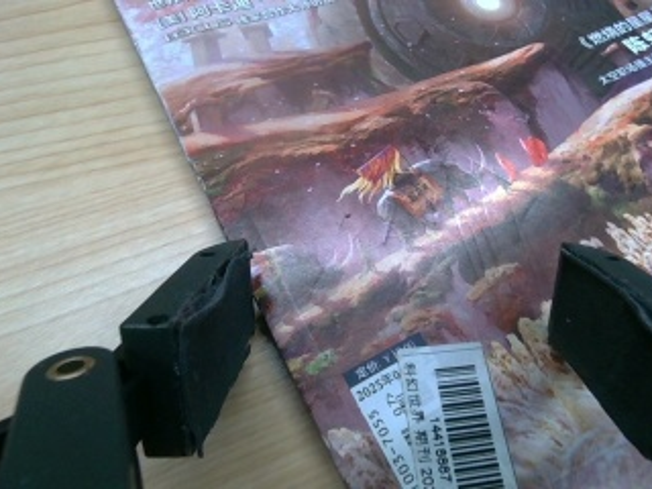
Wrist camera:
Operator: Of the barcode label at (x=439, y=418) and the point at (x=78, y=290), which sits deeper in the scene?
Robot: the point at (x=78, y=290)
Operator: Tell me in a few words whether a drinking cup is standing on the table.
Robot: No, there's no cup.
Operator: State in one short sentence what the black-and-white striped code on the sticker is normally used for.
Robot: It is scanned to identify an item.
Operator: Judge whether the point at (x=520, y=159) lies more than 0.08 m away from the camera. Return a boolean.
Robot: true
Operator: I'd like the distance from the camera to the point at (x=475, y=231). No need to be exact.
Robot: 0.11 m
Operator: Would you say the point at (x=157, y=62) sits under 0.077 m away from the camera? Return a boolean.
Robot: false
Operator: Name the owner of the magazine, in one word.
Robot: Unknown
